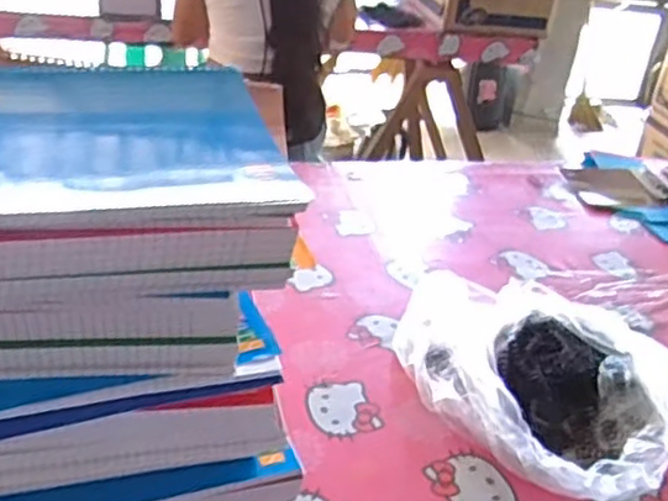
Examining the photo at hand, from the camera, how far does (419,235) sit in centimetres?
114.5

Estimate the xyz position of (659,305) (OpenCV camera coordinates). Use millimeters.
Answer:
(440, 73, 1034)

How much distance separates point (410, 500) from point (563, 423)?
183 mm

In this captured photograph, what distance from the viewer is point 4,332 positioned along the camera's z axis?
448mm

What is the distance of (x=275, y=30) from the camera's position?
1644mm

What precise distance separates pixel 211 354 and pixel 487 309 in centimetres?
52.4

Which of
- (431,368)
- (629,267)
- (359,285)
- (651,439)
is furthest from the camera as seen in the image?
(629,267)

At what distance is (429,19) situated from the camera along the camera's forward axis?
2.301m

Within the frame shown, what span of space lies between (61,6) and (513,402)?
194.3 cm

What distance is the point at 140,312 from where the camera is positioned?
0.460m

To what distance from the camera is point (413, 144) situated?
255.5 centimetres

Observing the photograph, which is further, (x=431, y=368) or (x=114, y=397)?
(x=431, y=368)

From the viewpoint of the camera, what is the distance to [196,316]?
18.36 inches

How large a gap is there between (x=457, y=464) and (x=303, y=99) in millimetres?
1179

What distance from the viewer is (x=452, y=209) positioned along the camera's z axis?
1.224 m

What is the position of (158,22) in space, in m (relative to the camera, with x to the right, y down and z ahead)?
(-0.450, -0.588, 1.975)

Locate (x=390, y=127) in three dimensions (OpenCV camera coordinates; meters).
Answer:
(0.189, -0.407, 2.525)

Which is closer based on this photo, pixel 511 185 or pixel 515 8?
pixel 511 185

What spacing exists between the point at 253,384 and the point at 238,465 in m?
0.112

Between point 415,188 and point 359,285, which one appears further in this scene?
point 415,188

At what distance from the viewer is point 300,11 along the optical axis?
65.43 inches

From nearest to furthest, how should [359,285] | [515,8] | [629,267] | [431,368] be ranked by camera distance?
1. [431,368]
2. [359,285]
3. [629,267]
4. [515,8]

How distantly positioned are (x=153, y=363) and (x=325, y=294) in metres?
0.514
